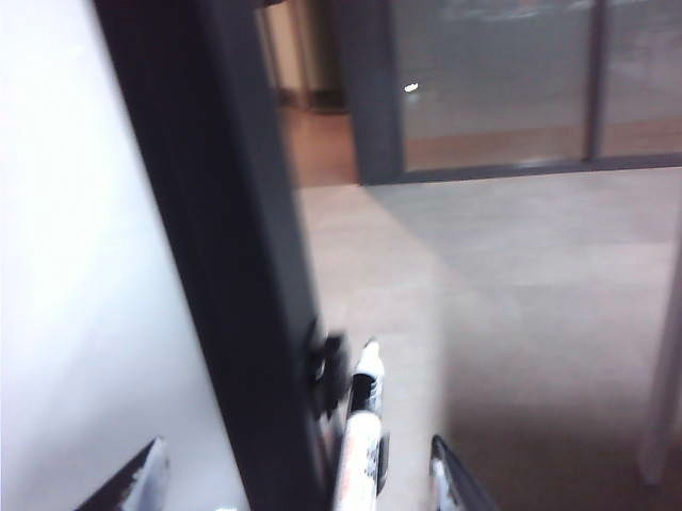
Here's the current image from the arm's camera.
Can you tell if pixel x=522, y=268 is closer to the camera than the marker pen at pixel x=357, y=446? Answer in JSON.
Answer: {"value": false}
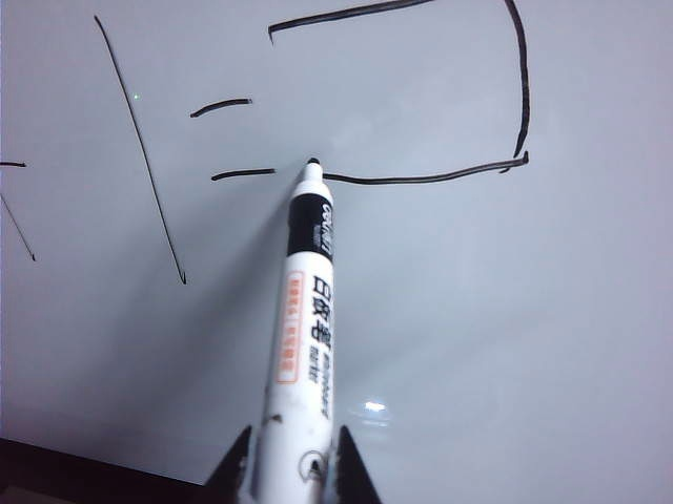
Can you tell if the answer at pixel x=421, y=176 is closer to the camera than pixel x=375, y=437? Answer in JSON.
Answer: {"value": true}
